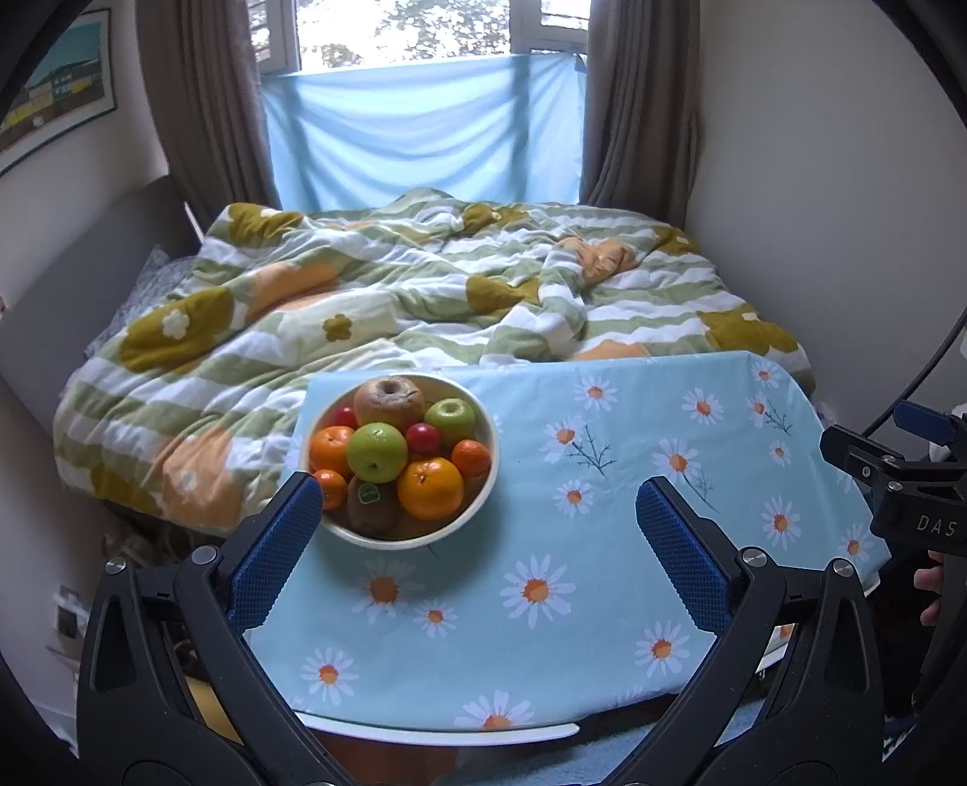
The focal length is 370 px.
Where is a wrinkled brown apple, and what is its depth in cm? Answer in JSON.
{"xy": [384, 399], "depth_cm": 33.8}
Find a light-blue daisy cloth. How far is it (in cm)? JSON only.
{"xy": [545, 612], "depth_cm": 26.2}
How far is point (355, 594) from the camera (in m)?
0.272
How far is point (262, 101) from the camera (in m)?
0.923
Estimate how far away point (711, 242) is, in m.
1.133
